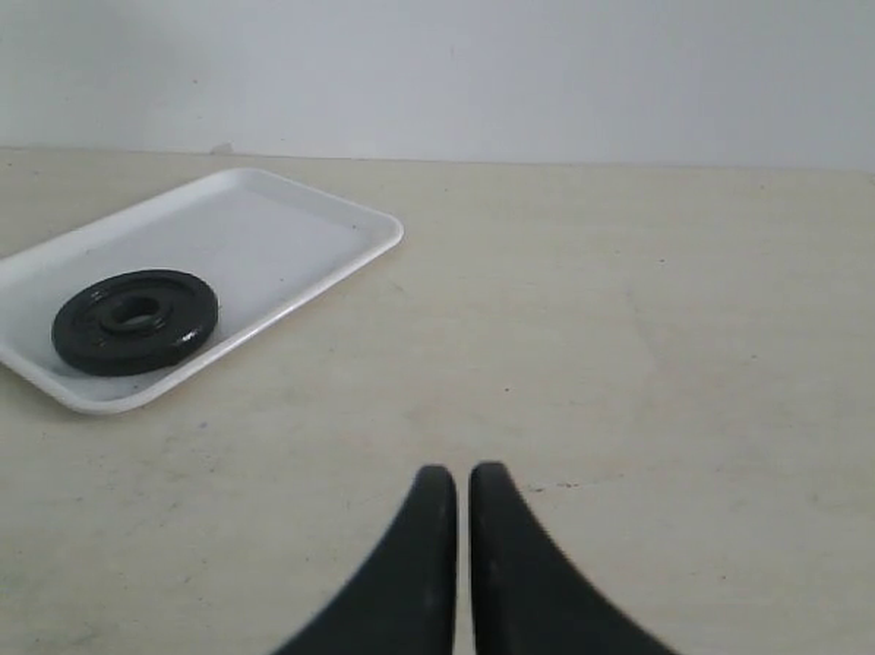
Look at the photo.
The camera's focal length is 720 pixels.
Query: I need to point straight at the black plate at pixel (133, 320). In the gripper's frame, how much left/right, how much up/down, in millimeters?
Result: left: 200, down: 85
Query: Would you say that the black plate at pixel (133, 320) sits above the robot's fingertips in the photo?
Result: yes
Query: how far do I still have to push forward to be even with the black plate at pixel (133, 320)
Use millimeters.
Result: 320
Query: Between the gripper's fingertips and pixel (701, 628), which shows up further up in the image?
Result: the gripper's fingertips
